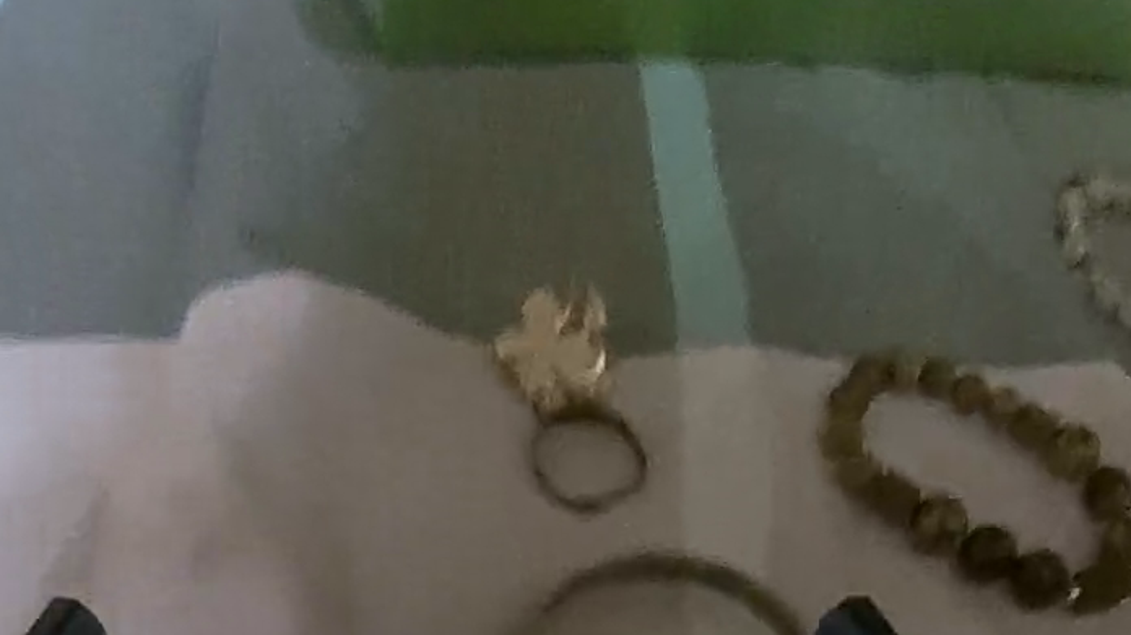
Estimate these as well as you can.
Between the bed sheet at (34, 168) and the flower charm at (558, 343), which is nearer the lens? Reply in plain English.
The nearer to the camera, of the flower charm at (558, 343) and the bed sheet at (34, 168), is the flower charm.
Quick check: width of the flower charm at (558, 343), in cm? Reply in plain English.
The true width of the flower charm at (558, 343) is 2.1 cm.
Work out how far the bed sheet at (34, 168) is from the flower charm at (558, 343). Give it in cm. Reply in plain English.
The distance from the bed sheet at (34, 168) to the flower charm at (558, 343) is 13.1 cm.
